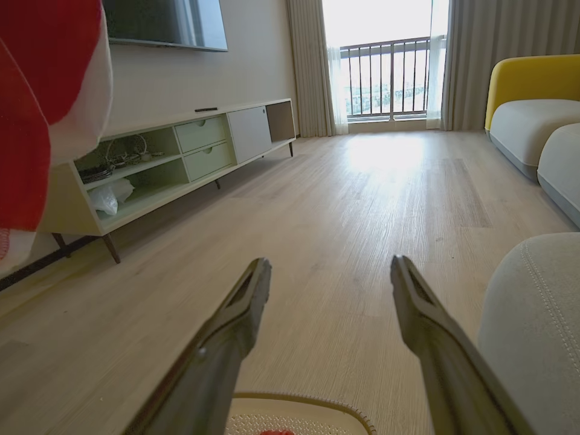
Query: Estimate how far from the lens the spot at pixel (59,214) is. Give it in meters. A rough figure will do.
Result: 1.29 m.
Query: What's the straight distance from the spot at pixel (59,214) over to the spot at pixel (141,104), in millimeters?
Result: 770 mm.
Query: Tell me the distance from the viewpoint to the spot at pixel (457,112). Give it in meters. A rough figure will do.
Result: 3.00 m.
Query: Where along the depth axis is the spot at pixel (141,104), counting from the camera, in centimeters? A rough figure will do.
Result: 175 cm.
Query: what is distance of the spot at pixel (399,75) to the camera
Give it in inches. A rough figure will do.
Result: 129 in.
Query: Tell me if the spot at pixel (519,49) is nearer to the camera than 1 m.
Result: No.
